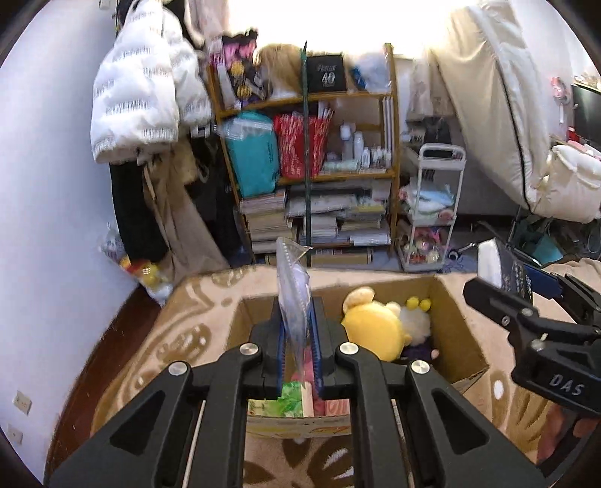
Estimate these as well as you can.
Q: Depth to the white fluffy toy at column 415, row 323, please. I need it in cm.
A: 24.8 cm
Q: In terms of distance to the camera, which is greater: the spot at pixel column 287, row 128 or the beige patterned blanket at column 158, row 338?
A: the spot at pixel column 287, row 128
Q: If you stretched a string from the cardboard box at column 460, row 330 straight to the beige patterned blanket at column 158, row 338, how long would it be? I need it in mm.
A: 478 mm
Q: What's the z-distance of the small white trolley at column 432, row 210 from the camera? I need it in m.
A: 0.756 m
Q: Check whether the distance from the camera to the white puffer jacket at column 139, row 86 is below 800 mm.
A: yes
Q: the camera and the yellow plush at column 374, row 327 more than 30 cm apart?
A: no
